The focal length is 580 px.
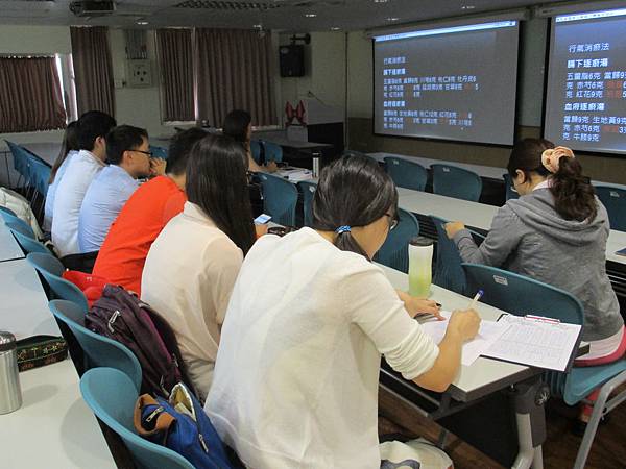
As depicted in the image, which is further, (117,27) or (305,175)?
(117,27)

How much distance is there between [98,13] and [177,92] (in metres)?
2.93

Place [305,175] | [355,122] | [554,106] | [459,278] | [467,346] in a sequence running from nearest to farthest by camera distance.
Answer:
[467,346] → [459,278] → [305,175] → [554,106] → [355,122]

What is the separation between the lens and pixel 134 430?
3.87ft

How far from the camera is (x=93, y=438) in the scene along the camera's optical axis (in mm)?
1312

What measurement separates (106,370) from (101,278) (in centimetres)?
112

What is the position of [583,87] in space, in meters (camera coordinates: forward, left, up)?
(5.71, -2.67, 1.46)

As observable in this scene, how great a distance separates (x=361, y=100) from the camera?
28.5ft

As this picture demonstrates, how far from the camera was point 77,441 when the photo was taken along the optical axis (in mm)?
1302

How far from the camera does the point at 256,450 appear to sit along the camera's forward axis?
49.0 inches

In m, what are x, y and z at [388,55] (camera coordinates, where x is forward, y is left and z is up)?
(7.92, -1.04, 2.45)

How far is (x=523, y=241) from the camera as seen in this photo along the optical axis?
213 cm

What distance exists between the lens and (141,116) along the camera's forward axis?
26.2ft

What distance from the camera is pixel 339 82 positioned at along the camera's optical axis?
8.79 m

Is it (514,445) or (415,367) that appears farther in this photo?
(514,445)

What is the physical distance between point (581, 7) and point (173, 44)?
513cm

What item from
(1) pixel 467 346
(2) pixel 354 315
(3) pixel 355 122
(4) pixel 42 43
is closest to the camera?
(2) pixel 354 315

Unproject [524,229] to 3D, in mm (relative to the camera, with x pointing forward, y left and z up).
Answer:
(2113, -772, 17)

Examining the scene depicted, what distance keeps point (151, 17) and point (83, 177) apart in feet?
12.2

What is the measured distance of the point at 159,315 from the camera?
65.6 inches

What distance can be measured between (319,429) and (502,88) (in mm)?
5998

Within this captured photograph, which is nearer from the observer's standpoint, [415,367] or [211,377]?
[415,367]

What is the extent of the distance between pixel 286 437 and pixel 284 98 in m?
8.08
